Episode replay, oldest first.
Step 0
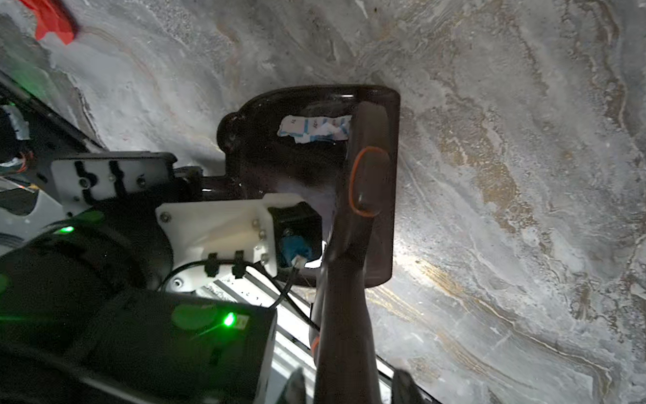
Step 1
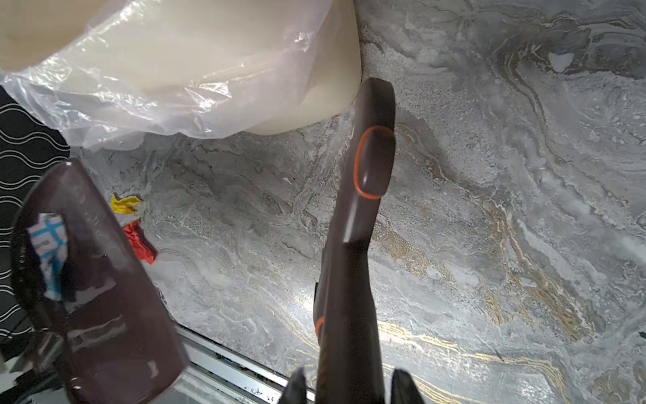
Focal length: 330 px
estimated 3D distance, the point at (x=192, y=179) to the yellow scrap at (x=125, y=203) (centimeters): 15.4
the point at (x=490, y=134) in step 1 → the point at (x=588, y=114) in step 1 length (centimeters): 8.5
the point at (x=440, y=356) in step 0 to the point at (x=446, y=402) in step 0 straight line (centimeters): 5.0
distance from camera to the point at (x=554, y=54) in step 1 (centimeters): 30.4
